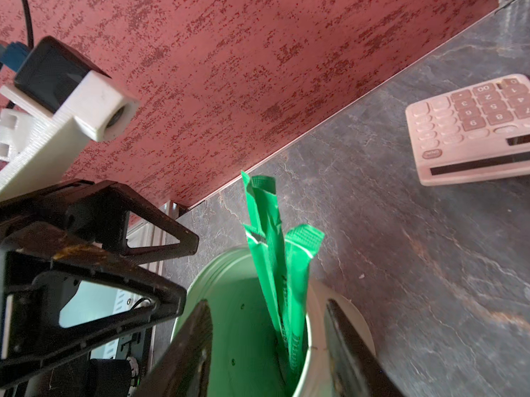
1. What planar move lines the claw up with the calculator @ x=488, y=130, no forward motion?
The offset is 22.5cm right and 1.9cm up.
2. distance camera the calculator @ x=488, y=130
That's 24.7cm.
